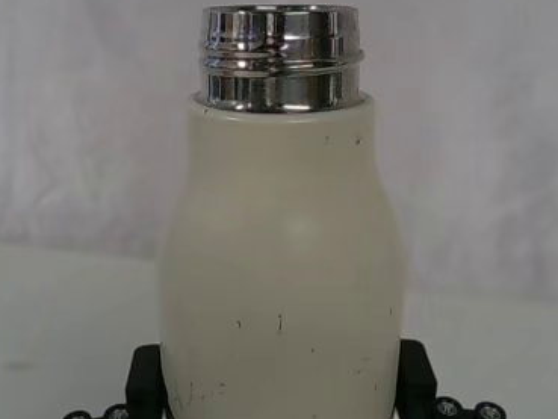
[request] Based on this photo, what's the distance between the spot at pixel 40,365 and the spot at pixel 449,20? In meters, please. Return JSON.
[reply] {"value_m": 0.389}
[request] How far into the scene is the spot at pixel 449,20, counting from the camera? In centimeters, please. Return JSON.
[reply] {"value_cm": 46.2}
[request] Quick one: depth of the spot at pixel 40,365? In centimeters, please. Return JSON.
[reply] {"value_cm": 38.7}
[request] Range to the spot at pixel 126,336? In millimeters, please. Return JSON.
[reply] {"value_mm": 420}
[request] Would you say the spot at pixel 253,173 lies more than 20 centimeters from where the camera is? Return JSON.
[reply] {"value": false}
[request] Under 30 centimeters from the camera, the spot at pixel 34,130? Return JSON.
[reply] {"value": false}
